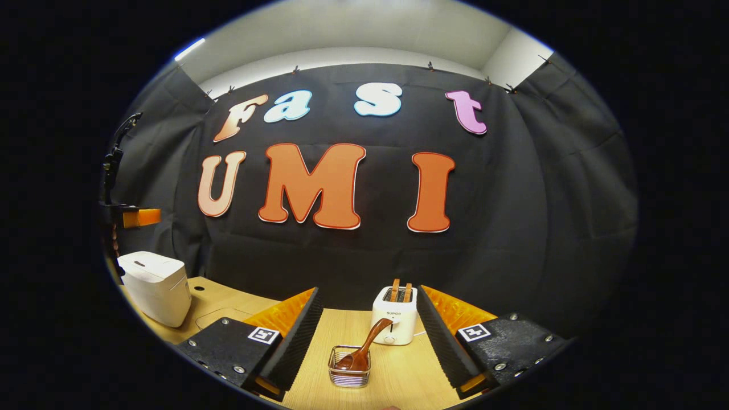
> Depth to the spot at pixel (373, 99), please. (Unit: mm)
That's 621 mm.
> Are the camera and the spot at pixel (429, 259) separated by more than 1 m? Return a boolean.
false
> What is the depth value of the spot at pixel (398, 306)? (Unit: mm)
Roughly 401 mm.
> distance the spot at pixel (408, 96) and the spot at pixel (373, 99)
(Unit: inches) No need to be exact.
~6 in
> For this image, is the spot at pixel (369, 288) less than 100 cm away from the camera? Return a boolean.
true
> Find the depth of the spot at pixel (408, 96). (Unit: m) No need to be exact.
I'd say 0.62 m.
